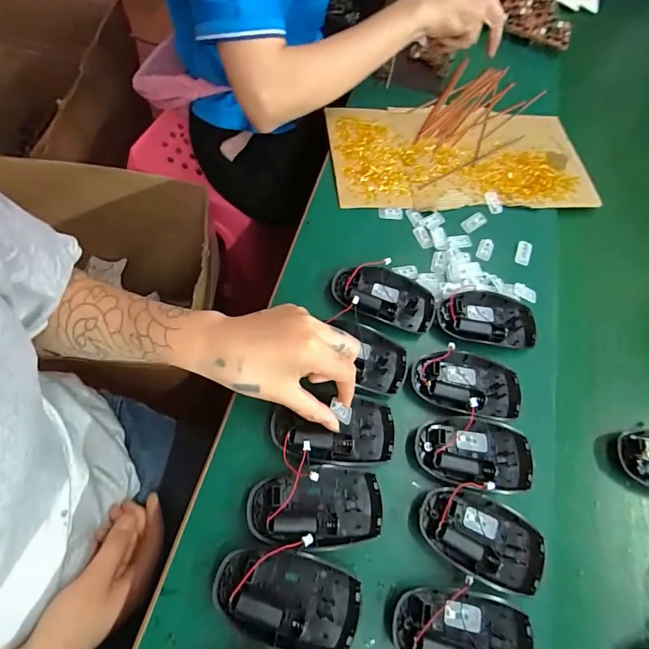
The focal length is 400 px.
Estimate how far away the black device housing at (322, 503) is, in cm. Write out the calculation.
Opposite edges: (245, 507), (382, 507)
Physical size ≈ 10.7 cm
Size in pixels = 382 − 245 = 137 px
Distance = focal length × physical size / size in pixels = 400 × 10.7 / 137 = 31.2 cm
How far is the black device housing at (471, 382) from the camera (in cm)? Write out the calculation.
Opposite edges: (410, 373), (521, 395)
Physical size ≈ 10.5 cm
Size in pixels = √((521 − 410)² + (395 − 373)²) = 113 px
Distance = focal length × physical size / size in pixels = 400 × 10.5 / 113 = 37.2 cm
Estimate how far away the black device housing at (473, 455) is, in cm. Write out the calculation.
Opposite edges: (412, 444), (533, 464)
Physical size ≈ 10.6 cm
Size in pixels = √((533 − 412)² + (464 − 444)²) = 123 px
Distance = focal length × physical size / size in pixels = 400 × 10.6 / 123 = 34.5 cm
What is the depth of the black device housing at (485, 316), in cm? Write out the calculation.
Opposite edges: (436, 309), (536, 327)
Physical size ≈ 10.3 cm
Size in pixels = √((536 − 436)² + (327 − 309)²) = 102 px
Distance = focal length × physical size / size in pixels = 400 × 10.3 / 102 = 40.4 cm
